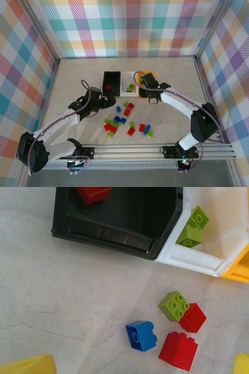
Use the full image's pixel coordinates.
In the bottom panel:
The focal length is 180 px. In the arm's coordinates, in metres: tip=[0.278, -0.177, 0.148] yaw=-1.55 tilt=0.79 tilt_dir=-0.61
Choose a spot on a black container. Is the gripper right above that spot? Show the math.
Black container: pixel (117, 214)
Going straight down, the gripper lands at: (85, 343)
Gap right in the picture ≈ 0.032 m
Gap up in the picture ≈ 0.166 m
Picture right, in the arm's axes = (cos(yaw), sin(yaw)) = (cos(-1.55), sin(-1.55)) = (0.021, -1.000)
Picture up, in the arm's axes = (-sin(yaw), cos(yaw)) = (1.000, 0.021)
Move = gap right × picture right + gap up × picture up = 0.032 × (0.021, -1.000) + 0.166 × (1.000, 0.021) = (0.167, -0.029) m
Goal = tip + move = (0.278, -0.177) + (0.167, -0.029) = (0.445, -0.206) m
Length of the move = √(0.167² + (-0.029)²) = 0.169 m
Lined up (within 0.02 m)? 0.169 ≥ 0.02, so no
